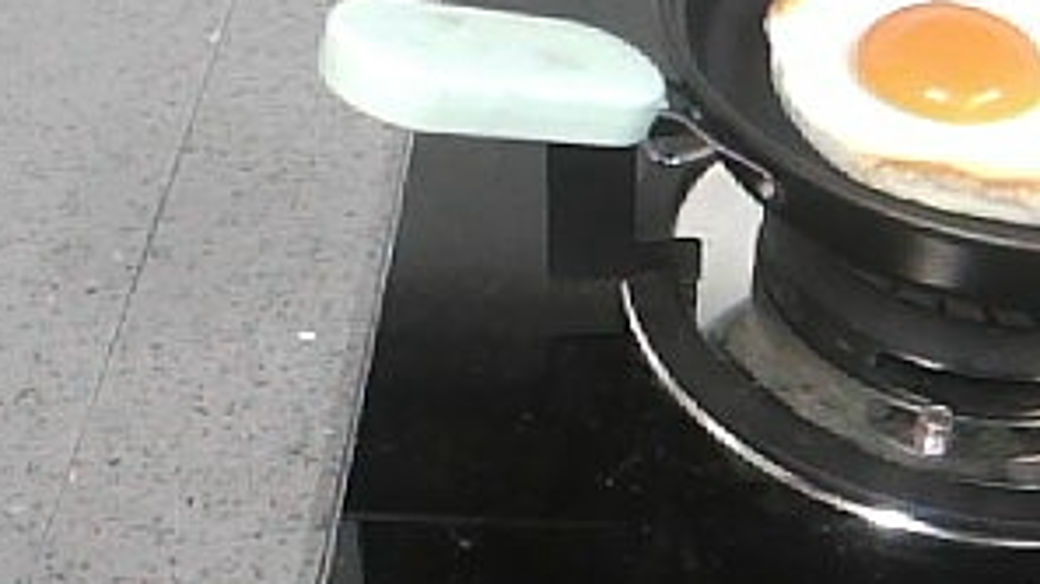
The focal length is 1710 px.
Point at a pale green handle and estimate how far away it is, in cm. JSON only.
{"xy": [453, 71], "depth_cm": 29.5}
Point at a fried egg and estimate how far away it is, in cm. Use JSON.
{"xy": [992, 89], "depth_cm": 36.8}
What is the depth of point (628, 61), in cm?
32.1
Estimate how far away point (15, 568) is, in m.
0.360
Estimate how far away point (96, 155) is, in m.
0.460
